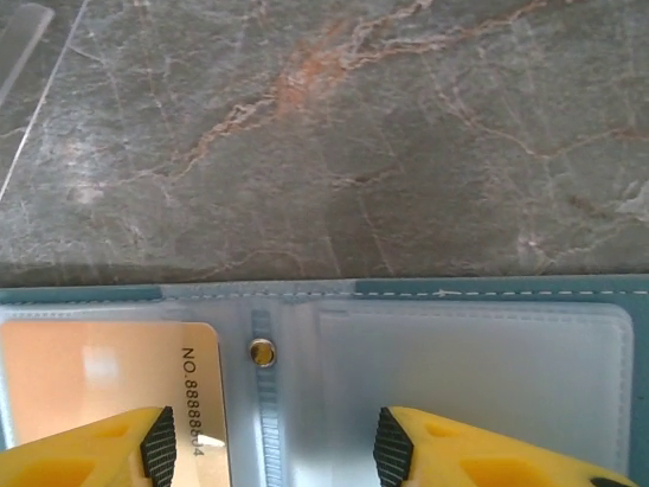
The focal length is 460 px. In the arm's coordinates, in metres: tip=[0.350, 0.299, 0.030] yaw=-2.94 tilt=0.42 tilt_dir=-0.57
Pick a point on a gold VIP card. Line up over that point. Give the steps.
Gold VIP card: at (71, 375)
Going straight down, the gripper lands at: (288, 407)
Gap right in the picture ≈ -0.052 m
Gap up in the picture ≈ 0.002 m
Picture right, in the arm's axes = (cos(yaw), sin(yaw)) = (cos(-2.94), sin(-2.94)) = (-0.980, -0.200)
Picture up, in the arm's axes = (-sin(yaw), cos(yaw)) = (0.200, -0.980)
Move = gap right · picture right + gap up · picture up = -0.052 · (-0.980, -0.200) + 0.002 · (0.200, -0.980) = (0.051, 0.008) m
New position = tip + move = (0.350, 0.299) + (0.051, 0.008) = (0.401, 0.307) m
Distance to move = √(0.051² + 0.008²) = 0.052 m
Lined up before the move (within 0.02 m)? 0.052 ≥ 0.02, so no
